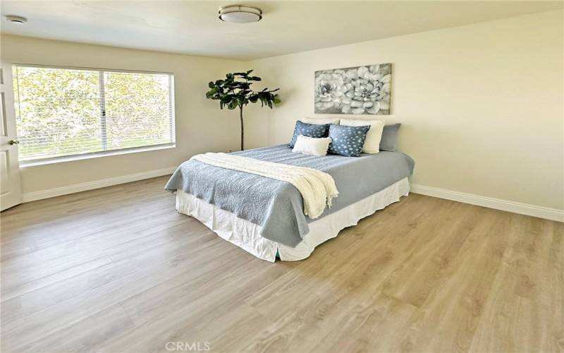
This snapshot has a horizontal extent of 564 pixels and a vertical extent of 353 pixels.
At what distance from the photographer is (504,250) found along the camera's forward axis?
2674 millimetres

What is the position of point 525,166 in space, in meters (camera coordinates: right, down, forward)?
(2.69, -0.11, 3.47)

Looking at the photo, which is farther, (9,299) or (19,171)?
(19,171)

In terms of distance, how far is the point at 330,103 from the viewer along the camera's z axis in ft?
16.4

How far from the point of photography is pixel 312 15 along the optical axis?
3.14m

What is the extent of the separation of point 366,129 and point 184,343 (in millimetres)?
3185

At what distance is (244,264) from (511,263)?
2.08 meters

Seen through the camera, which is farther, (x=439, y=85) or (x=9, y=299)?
(x=439, y=85)

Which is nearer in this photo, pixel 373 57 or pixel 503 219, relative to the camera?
pixel 503 219

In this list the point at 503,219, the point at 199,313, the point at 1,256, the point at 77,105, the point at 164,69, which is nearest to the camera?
the point at 199,313

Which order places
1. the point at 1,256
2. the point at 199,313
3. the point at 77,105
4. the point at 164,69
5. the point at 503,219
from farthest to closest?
1. the point at 164,69
2. the point at 77,105
3. the point at 503,219
4. the point at 1,256
5. the point at 199,313

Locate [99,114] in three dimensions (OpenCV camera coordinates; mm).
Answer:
(-2671, -900, 4594)

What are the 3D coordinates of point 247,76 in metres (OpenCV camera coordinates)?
(-0.60, -1.76, 5.54)

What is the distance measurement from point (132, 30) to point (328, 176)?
9.29ft

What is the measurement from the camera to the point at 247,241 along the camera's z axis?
272cm

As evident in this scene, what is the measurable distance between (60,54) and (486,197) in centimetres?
571

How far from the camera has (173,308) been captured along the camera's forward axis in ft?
6.36

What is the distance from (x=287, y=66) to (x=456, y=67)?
277 cm

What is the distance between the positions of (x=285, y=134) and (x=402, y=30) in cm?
263

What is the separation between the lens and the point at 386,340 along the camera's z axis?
1.67 metres

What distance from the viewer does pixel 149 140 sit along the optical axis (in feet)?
17.3

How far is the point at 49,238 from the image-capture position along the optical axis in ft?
9.70

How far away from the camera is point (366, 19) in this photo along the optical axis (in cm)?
330
